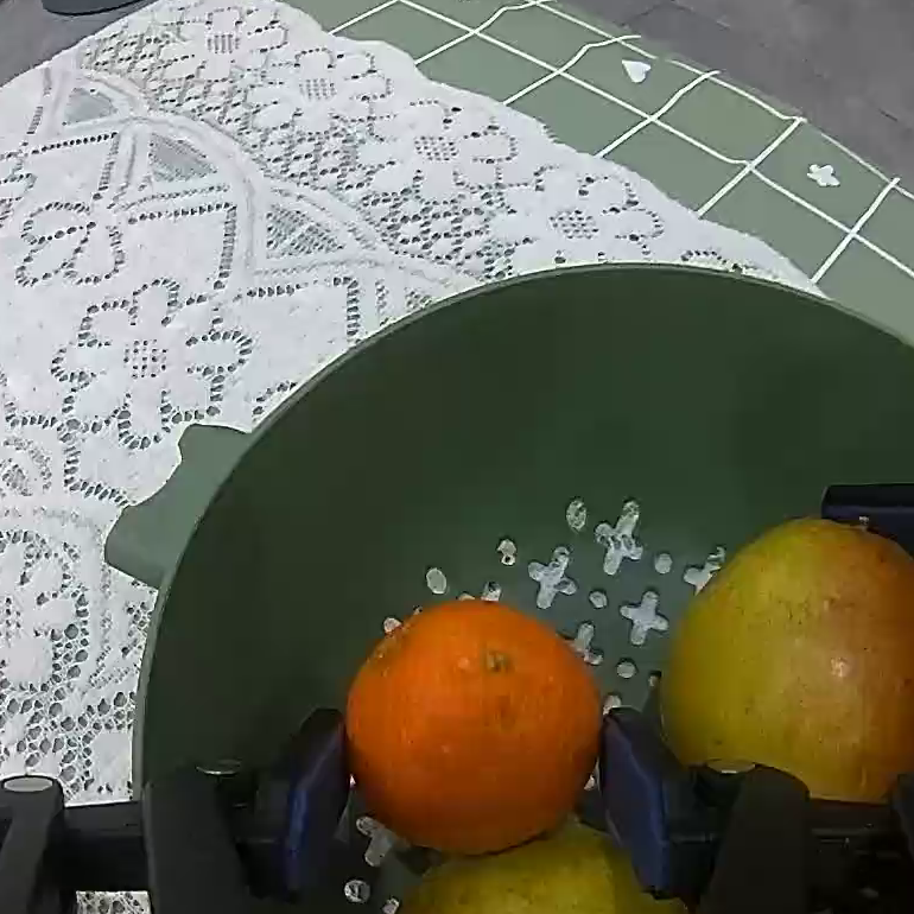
the yellow-green fruit at column 812, row 661 observed depth: 15cm
the orange fruit at column 469, row 710 breadth: 4cm
camera-to-dark green bowl at column 700, row 399 distance: 21cm
